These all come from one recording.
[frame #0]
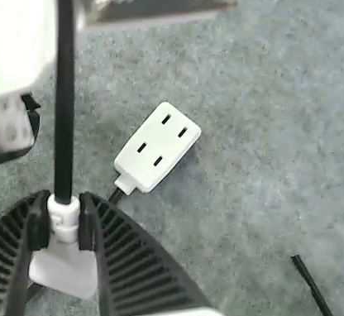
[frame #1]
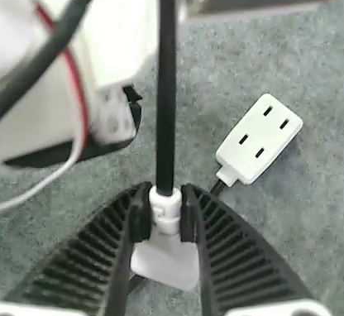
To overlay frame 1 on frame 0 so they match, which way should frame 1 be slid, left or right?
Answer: left
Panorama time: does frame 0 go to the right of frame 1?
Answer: yes
